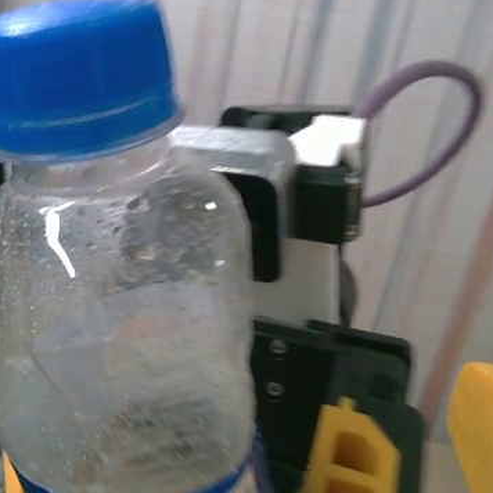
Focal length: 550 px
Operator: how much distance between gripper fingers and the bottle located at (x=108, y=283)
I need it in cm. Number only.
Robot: 2.8
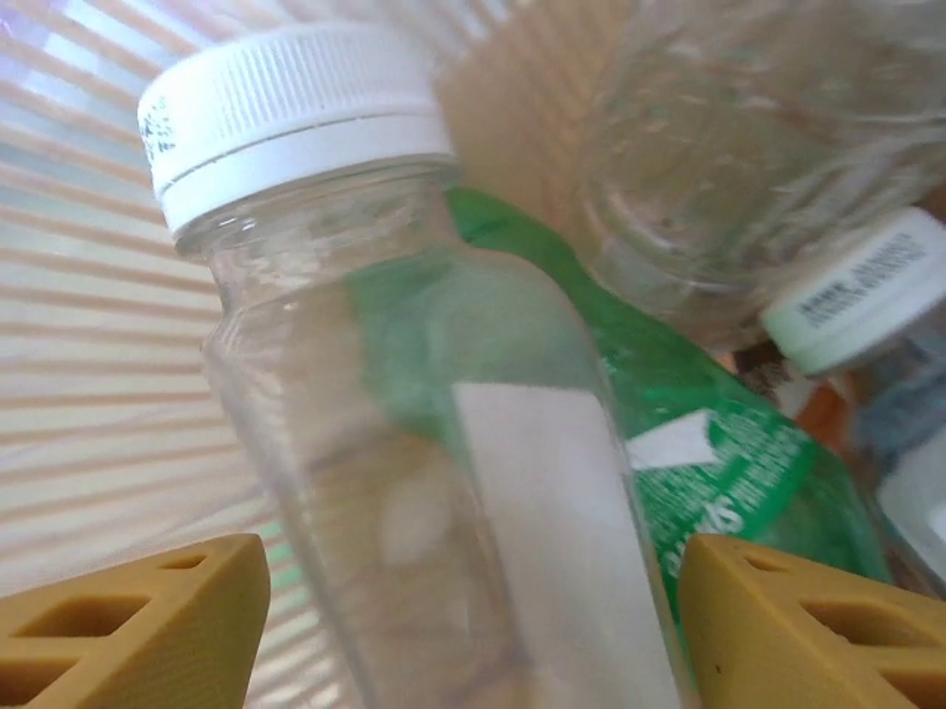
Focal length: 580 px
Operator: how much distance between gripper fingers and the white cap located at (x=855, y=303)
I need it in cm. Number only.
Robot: 9.2
